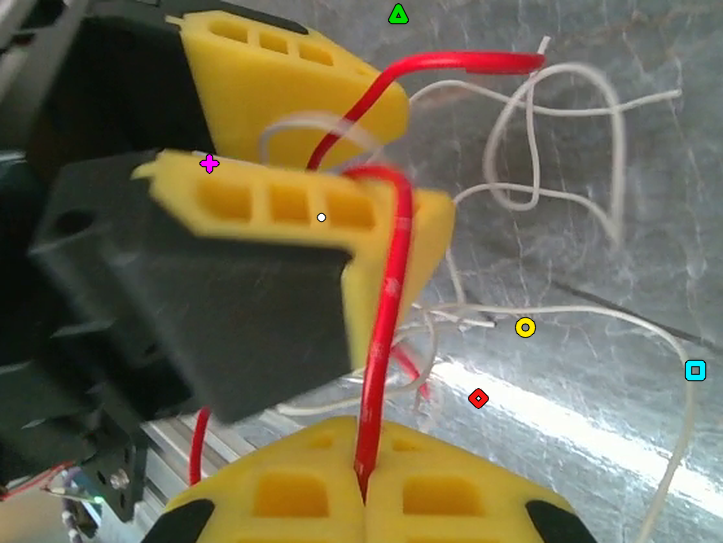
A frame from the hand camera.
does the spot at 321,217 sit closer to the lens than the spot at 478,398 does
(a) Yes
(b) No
a
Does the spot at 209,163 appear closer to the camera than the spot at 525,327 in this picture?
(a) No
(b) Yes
b
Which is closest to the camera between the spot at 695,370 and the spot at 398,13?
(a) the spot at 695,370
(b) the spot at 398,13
a
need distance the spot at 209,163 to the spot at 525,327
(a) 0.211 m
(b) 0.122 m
b
